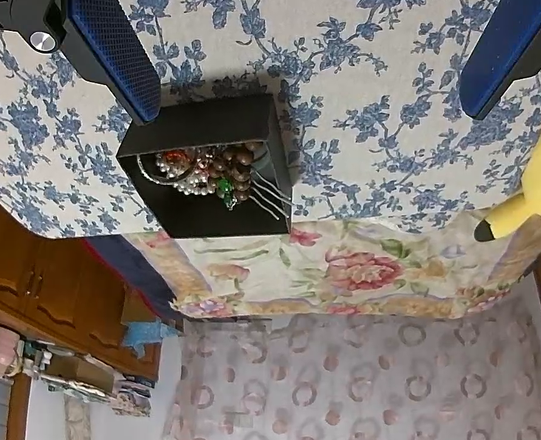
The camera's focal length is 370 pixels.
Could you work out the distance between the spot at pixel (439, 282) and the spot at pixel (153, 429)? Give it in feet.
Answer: I get 6 ft.
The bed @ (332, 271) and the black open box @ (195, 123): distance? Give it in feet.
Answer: Best guess: 3 ft.
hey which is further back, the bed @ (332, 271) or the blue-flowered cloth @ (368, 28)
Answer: That's the bed.
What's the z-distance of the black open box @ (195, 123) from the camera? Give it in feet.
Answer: The black open box @ (195, 123) sits about 1 ft away.
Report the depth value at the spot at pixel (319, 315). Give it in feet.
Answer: The spot at pixel (319, 315) sits about 7 ft away.
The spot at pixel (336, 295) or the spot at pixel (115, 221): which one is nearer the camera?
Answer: The spot at pixel (115, 221) is closer.
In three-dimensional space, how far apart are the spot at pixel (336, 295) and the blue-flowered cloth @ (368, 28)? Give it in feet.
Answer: 4 ft or so.
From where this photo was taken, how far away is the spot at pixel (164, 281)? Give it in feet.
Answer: Around 4 ft.
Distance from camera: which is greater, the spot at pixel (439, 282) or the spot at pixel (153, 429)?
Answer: Looks like the spot at pixel (153, 429).
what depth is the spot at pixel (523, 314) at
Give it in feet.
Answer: 6 ft or so.
